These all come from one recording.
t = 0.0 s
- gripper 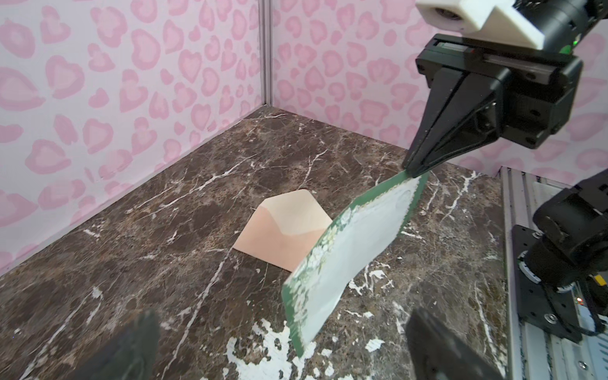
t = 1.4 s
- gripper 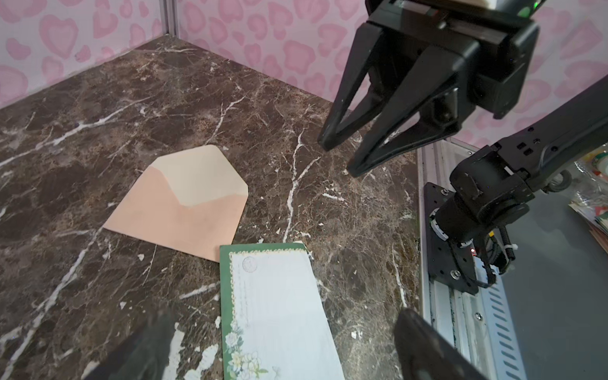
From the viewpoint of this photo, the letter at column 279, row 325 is 31 centimeters away.
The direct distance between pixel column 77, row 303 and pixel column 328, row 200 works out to 35 centimeters.
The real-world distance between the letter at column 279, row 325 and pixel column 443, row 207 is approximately 31 centimeters.
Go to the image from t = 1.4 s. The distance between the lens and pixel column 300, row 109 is 60 centimeters.
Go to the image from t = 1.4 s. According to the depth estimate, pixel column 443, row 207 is 45 centimeters from the camera.
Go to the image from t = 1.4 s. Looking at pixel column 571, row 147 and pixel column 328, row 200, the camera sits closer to pixel column 571, row 147.
